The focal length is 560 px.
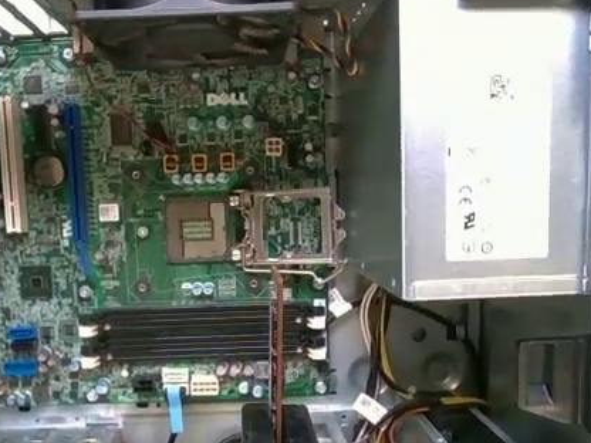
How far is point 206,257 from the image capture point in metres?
0.368

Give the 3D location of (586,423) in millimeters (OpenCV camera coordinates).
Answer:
(125, 88, 249)

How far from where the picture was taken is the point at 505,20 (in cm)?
23.8

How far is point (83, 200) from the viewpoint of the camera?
355mm

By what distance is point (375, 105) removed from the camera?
0.277 meters

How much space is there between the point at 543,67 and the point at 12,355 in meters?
0.349

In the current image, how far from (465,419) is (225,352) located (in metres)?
0.155

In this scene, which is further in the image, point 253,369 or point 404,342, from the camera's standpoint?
point 404,342

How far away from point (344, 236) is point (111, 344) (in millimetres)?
169

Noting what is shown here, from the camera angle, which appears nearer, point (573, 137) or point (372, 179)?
point (573, 137)

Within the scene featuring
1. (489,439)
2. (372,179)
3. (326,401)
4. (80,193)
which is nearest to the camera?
(372,179)

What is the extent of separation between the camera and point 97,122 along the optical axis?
1.182ft

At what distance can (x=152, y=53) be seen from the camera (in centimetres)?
28.3

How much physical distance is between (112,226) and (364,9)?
0.202m

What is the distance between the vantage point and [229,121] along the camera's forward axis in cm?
36.9

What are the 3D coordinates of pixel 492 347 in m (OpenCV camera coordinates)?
(0.131, 0.085, 0.384)

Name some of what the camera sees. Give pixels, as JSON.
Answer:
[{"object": "ram", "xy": [277, 342]}]

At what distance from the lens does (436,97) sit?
23.7 cm
